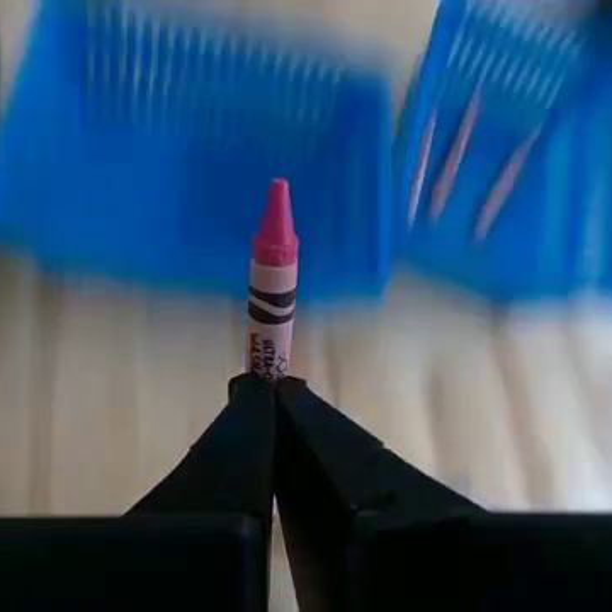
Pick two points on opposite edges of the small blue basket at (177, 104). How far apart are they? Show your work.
Physical size ~ 15.6 cm
Edge pixels: (0, 122), (393, 179)
Size in pixels = sqrt((393 - 0)**2 + (179 - 122)**2) = 397 px
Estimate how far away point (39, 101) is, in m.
0.23
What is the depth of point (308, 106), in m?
0.26
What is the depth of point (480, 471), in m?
0.26
